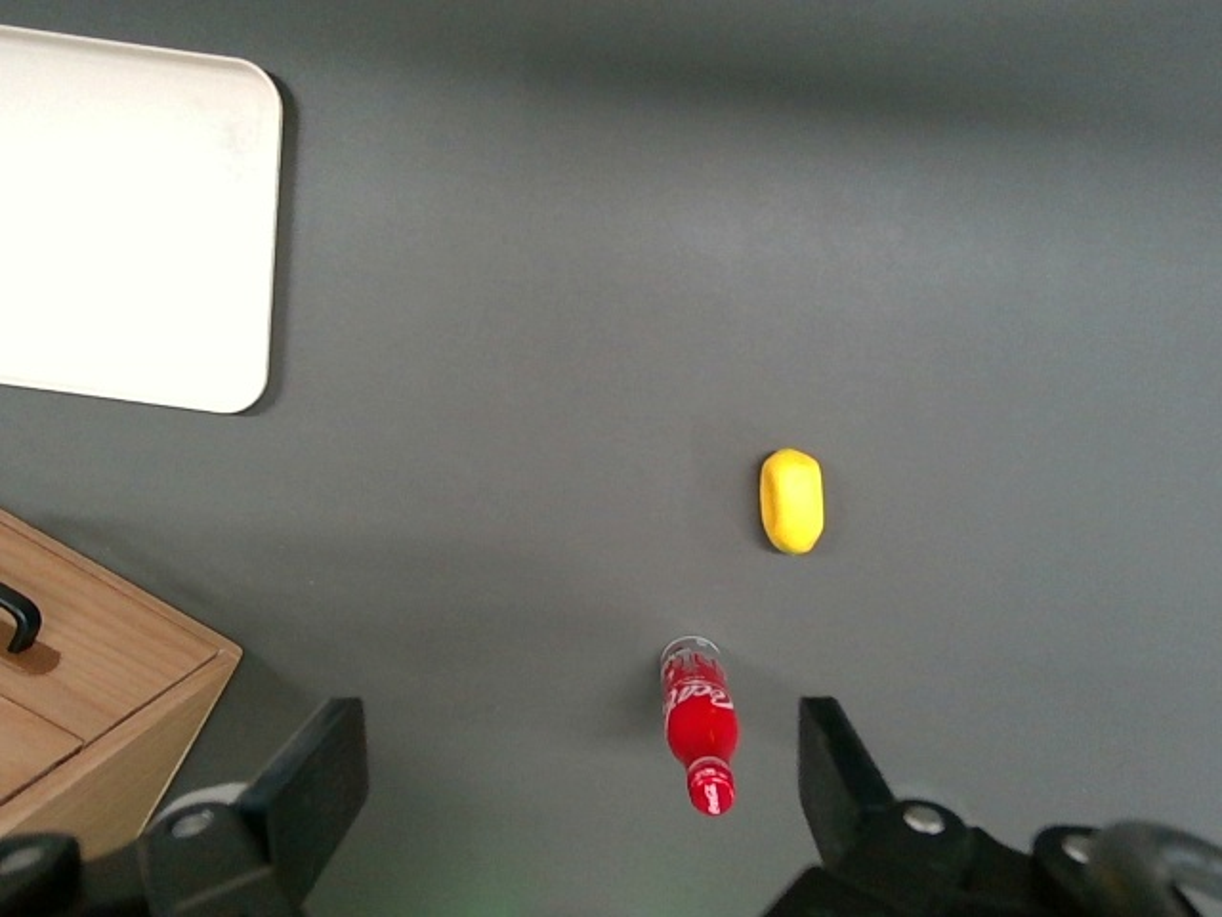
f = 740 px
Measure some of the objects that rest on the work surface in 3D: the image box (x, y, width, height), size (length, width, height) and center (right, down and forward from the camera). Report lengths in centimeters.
1. red soda bottle: [661, 636, 78, 180]; [4.9, 4.1, 18.7]; [6.3, 17.9, 53.1] cm
2. yellow block: [760, 449, 65, 105]; [7.8, 4.4, 4.6]; [14.0, 3.1, 57.8] cm

